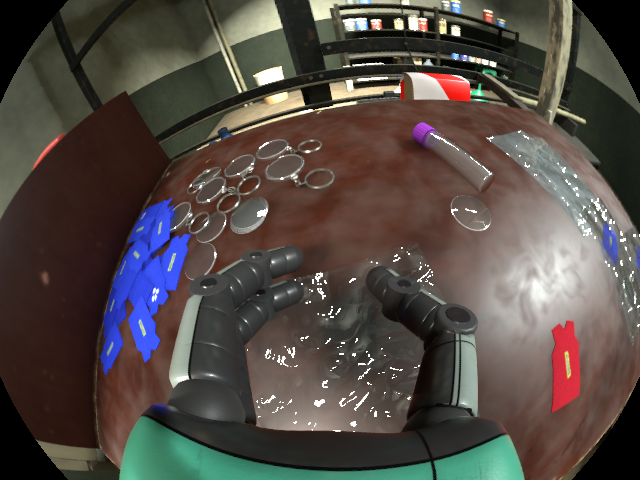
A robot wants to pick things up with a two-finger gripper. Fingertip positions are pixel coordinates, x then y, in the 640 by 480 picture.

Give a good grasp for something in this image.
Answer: [[408, 133], [444, 148]]

